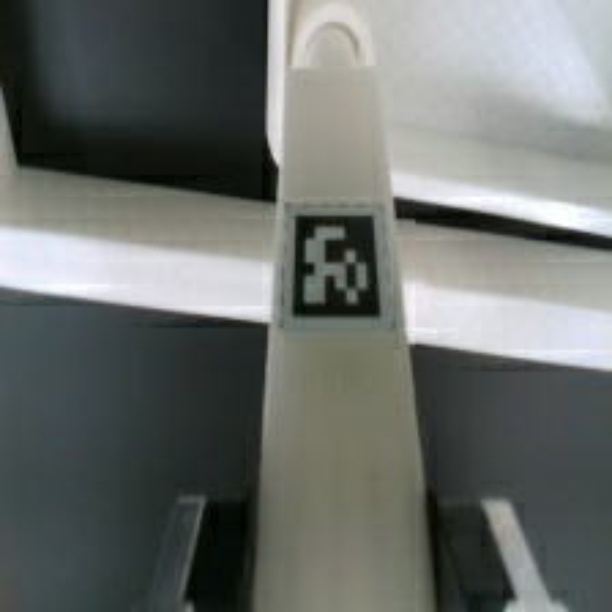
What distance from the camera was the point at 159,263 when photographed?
0.651ft

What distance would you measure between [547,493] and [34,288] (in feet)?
1.042

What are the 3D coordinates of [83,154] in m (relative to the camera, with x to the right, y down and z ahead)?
(-0.112, -0.041, 0.214)

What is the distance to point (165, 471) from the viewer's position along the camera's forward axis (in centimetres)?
29.8

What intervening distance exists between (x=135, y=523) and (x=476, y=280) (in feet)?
0.839

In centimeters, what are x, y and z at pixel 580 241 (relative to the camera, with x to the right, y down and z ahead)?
(14.0, -1.7, 22.4)

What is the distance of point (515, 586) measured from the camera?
66 millimetres

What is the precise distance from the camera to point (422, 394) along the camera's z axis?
267mm

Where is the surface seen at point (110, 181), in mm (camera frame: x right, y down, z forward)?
(-99, -33, 216)

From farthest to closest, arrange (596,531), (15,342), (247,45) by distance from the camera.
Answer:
(596,531)
(15,342)
(247,45)

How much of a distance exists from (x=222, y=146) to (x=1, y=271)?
107 millimetres

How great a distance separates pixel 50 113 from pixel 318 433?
190 mm

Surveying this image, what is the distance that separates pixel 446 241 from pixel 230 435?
153mm

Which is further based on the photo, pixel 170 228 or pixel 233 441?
pixel 233 441

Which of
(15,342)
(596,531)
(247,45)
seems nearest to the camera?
(247,45)

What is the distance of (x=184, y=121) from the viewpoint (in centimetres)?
20.7

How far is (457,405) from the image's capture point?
0.270 m

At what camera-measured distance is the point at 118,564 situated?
33.8cm

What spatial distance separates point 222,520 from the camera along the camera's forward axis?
79 millimetres

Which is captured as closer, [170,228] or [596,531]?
[170,228]

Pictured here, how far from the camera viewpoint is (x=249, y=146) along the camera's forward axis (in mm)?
210

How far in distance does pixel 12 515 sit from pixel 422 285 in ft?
1.021
